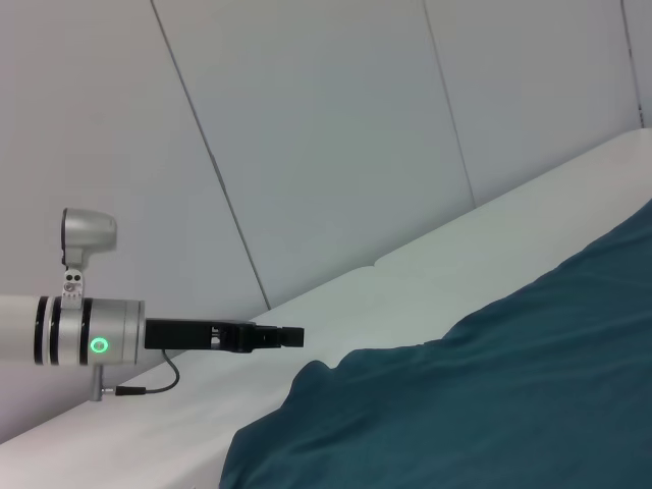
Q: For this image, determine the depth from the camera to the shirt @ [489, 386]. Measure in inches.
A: 20.2
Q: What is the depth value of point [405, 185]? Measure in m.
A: 0.975
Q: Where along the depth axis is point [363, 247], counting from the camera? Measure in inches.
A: 37.8
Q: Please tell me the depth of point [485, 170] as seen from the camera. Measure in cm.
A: 103.9
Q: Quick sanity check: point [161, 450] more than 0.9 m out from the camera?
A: No.
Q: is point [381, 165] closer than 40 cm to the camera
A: No.
